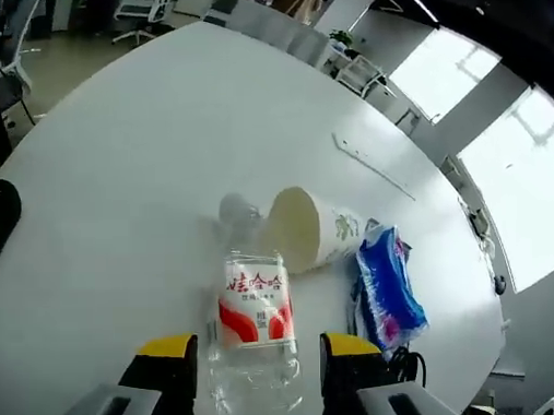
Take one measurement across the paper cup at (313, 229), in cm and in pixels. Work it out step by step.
Actual size ≈ 6.3 cm
Endpoints: (294, 272), (326, 202)
Size in the image = √((326 - 294)² + (272 - 202)²) = 77 px
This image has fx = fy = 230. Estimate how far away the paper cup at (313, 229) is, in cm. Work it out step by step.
Depth = focal length · actual size / size in the image = 230 · 6.3 / 77 = 18.8 cm
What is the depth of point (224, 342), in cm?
11.8
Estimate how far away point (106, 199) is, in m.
0.165
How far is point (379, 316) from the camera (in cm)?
21.6
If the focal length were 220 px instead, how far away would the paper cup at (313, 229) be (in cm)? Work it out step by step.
Depth = focal length · actual size / size in the image = 220 · 6.3 / 77 = 18.0 cm
